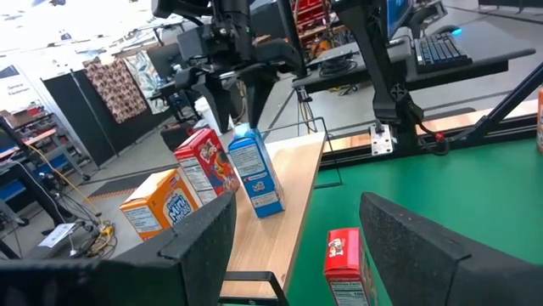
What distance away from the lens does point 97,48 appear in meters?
5.08

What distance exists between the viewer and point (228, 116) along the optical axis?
1.349 ft

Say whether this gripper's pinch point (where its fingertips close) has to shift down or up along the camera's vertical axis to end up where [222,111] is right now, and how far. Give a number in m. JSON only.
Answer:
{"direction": "up", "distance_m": 0.083}

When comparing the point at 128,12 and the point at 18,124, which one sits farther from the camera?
the point at 128,12

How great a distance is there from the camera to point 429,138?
67.5 centimetres

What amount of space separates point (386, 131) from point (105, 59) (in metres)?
5.89

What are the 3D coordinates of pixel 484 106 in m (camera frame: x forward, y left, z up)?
(2.391, -1.847, 0.430)

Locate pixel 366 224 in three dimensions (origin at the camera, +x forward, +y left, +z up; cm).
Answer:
(10.0, -3.4, -2.5)

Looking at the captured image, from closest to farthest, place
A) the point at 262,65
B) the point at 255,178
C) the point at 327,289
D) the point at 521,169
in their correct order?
the point at 262,65, the point at 255,178, the point at 327,289, the point at 521,169

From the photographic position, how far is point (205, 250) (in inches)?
2.85

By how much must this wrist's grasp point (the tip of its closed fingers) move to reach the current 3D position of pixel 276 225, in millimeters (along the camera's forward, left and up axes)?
(275, 7, -79)

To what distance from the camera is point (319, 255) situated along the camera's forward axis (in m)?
0.50

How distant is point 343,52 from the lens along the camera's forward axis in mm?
1212

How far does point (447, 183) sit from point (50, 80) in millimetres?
5575

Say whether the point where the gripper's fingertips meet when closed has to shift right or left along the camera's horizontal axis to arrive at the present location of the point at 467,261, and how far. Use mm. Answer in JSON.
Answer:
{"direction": "right", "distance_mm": 31}

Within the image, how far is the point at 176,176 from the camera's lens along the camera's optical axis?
364 mm

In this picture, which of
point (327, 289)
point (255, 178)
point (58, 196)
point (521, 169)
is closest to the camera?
point (255, 178)

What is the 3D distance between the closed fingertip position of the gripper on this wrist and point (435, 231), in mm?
50

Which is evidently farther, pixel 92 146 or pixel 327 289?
pixel 92 146

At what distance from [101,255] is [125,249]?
0.27 metres

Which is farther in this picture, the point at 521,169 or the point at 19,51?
the point at 19,51

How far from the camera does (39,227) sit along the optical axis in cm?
332.9

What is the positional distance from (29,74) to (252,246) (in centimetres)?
560.9

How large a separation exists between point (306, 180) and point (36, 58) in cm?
583.6

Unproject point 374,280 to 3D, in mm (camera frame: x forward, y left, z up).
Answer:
(389, -143, -177)

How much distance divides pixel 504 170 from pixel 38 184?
3.68m

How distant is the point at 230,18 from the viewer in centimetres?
36.7
